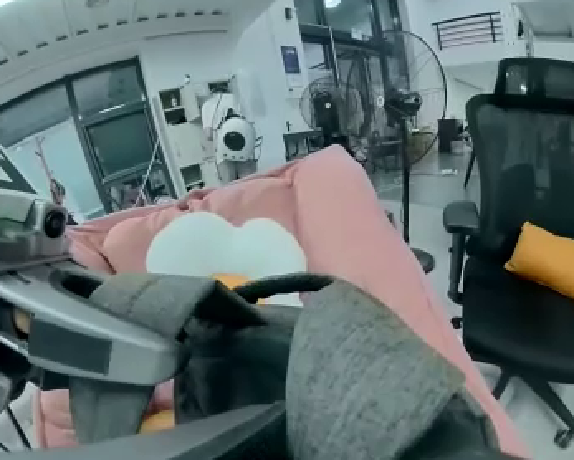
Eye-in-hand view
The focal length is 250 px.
**Question:** If I'm looking through this camera, how far away is the spot at pixel (493,217), in inches?
**Answer:** ~28.3 in

**Question:** So how far away from us is the spot at pixel (462,71) in this picture, in inches?
**Answer:** ~230.6 in

**Question:** How far is the spot at pixel (483,101) from where the picture was taken, in inches?
**Answer:** ~27.6 in

**Question:** Give the depth of the spot at pixel (118,321) relative to the camera. Give it in inches.
**Answer:** ~4.2 in

**Question:** Estimate depth: the spot at pixel (344,108). Give it in inches.
**Answer:** ~165.5 in

**Question:** Q: distance between the spot at pixel (384,186) and the spot at pixel (462,71), in inches?
**Answer:** ~247.5 in

**Question:** what is distance of the spot at pixel (134,242) to the camera
Give it in inches.
**Answer:** ~16.9 in

**Question:** camera to the spot at pixel (384,186) distance pls
Give it in inches.
**Answer:** ~114.8 in

